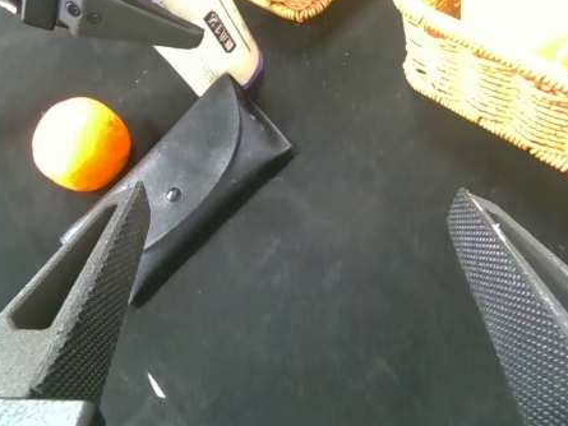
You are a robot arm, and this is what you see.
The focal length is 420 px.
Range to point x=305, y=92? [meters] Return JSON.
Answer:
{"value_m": 0.307}
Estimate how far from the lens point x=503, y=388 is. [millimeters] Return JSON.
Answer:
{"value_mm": 198}
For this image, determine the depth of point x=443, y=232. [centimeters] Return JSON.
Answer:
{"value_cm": 23.5}
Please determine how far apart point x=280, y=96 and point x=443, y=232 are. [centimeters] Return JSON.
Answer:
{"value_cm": 15.7}
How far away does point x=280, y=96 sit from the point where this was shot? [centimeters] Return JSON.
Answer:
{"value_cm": 31.4}
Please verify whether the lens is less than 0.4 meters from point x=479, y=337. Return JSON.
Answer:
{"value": true}
